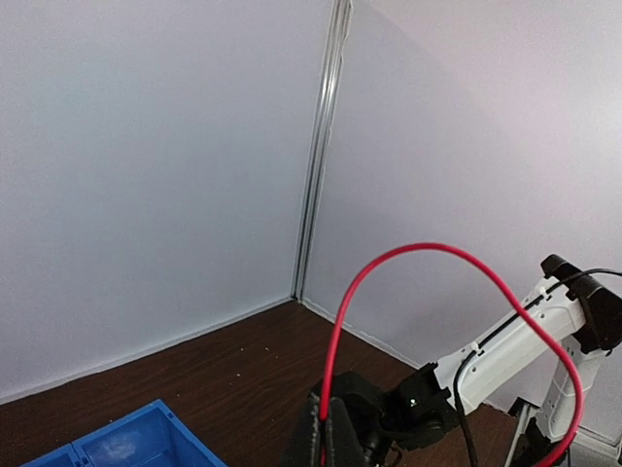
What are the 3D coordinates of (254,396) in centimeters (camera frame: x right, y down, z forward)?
(-12.8, 30.0, 58.8)

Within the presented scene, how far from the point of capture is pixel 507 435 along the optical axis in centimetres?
52.8

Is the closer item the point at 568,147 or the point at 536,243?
the point at 568,147

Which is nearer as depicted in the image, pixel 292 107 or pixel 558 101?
pixel 558 101

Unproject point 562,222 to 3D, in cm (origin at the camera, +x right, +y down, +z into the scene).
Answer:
(48.5, -4.2, 52.9)

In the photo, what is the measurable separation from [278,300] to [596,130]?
36.04 inches

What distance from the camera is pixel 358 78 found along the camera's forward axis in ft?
2.543

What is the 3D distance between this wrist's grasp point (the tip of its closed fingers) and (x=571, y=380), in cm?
40.4

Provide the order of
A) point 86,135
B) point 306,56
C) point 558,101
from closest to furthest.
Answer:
1. point 86,135
2. point 558,101
3. point 306,56

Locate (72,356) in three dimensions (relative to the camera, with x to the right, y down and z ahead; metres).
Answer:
(-0.503, 0.230, 0.509)

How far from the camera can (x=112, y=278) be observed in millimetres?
552

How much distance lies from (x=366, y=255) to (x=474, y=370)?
55.5cm

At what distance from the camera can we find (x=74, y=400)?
45.1 cm

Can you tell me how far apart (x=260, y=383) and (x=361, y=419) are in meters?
0.350

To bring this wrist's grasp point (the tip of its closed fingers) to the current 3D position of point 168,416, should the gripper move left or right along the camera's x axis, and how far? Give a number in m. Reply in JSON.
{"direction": "left", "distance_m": 0.212}

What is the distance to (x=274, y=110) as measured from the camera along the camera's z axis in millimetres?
731

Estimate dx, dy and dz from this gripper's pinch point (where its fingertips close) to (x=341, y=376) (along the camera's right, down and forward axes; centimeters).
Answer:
(2.4, 9.6, 25.4)

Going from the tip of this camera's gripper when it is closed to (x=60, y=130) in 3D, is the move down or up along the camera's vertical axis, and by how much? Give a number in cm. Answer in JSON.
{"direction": "up", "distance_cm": 23.6}

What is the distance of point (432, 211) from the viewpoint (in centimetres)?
71.4

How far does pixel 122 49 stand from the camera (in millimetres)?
422

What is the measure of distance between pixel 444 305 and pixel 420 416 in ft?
1.515

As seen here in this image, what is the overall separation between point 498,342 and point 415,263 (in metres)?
0.462

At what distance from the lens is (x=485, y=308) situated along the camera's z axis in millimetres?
662

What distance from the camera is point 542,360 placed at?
1.912ft

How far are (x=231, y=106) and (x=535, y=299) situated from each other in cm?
64.6

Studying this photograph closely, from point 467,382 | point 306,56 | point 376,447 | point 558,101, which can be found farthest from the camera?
point 306,56

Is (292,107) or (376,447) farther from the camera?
(292,107)
